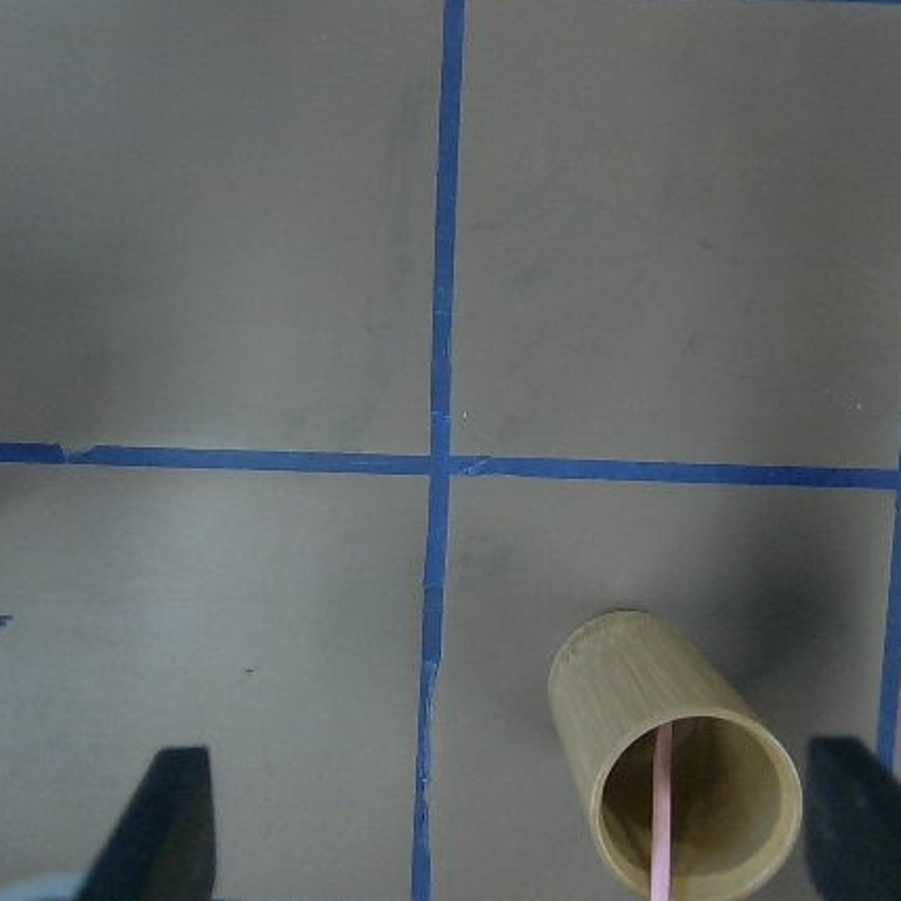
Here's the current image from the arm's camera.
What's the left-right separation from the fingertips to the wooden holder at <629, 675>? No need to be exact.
It comes to 0.07 m right.
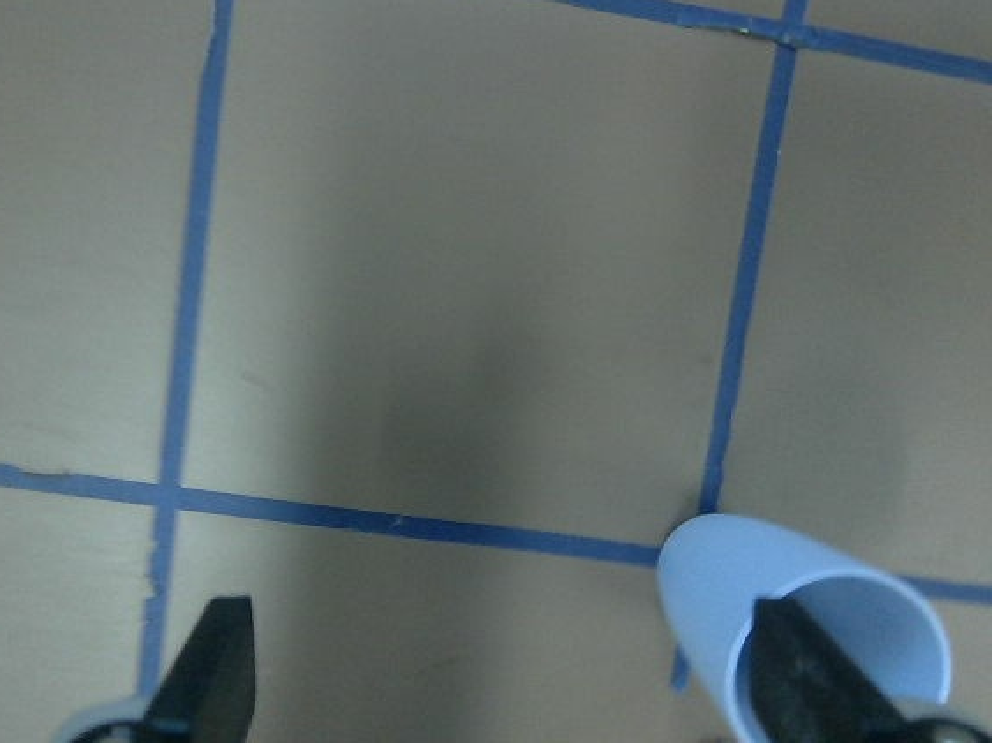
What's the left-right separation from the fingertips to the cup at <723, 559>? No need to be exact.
It comes to 0.10 m right.
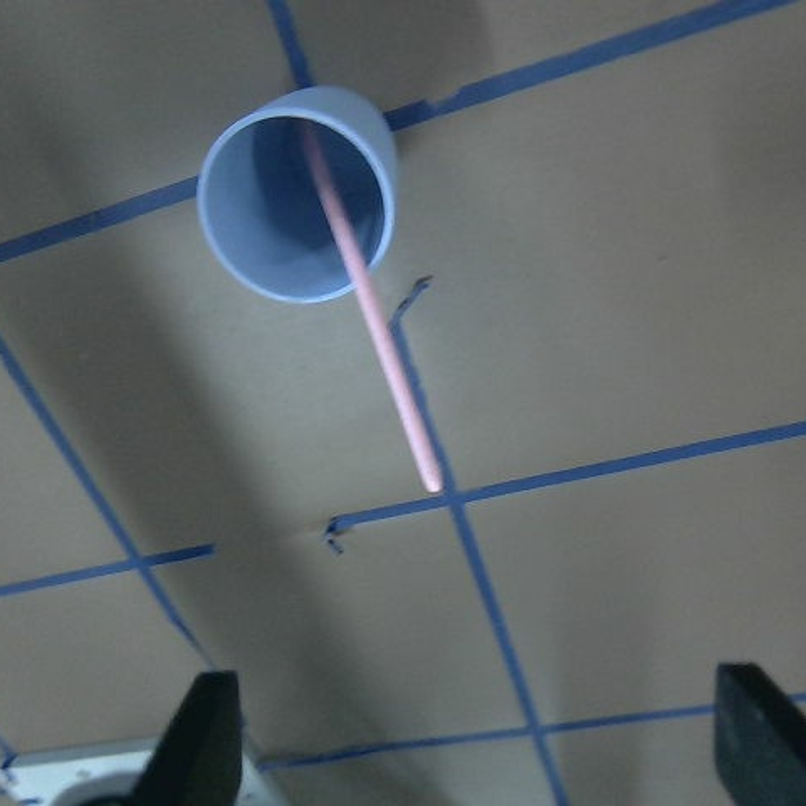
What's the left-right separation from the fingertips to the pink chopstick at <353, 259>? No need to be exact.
It comes to 0.04 m left.
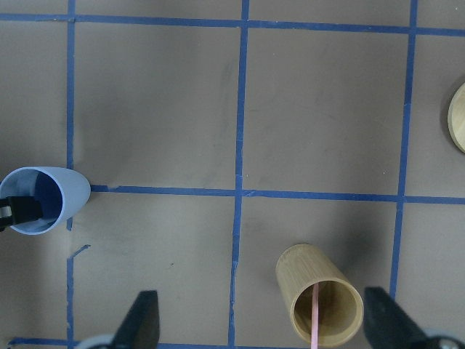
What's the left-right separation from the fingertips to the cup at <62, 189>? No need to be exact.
It comes to 0.21 m left.
